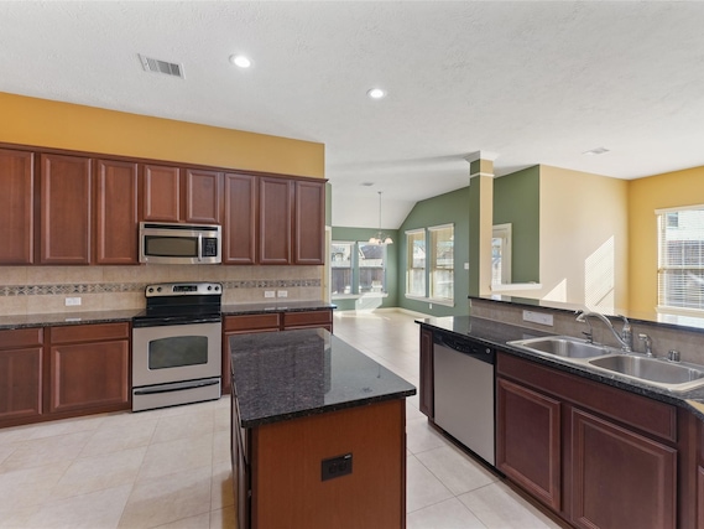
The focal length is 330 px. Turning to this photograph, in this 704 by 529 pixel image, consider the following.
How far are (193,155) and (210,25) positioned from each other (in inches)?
72.4

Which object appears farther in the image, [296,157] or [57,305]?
[296,157]

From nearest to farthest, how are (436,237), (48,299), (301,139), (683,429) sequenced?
1. (683,429)
2. (48,299)
3. (301,139)
4. (436,237)

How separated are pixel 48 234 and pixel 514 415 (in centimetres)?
409

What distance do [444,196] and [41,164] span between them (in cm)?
690

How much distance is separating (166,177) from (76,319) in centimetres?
155

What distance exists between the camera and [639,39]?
2316mm

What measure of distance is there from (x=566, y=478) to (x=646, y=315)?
114 cm

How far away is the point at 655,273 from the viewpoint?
231 inches

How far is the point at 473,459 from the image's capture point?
95.3 inches

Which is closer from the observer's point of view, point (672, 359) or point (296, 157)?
point (672, 359)

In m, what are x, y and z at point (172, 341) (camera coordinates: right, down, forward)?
(-1.72, 0.73, 3.19)

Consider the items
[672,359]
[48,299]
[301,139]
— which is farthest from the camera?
[301,139]

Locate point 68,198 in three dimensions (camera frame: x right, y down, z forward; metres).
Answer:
(-2.65, -0.61, 3.13)

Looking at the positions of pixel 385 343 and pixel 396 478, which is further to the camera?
pixel 385 343

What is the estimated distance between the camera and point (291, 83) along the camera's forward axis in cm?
293

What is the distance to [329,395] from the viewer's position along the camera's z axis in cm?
131

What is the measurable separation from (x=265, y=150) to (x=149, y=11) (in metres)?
2.04

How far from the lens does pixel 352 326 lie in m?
7.30

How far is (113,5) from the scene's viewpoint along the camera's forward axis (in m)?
2.06

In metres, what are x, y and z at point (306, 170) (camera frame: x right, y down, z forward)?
(-0.60, -1.23, 4.35)

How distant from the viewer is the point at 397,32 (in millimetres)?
2276

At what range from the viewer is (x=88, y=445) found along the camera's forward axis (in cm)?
259
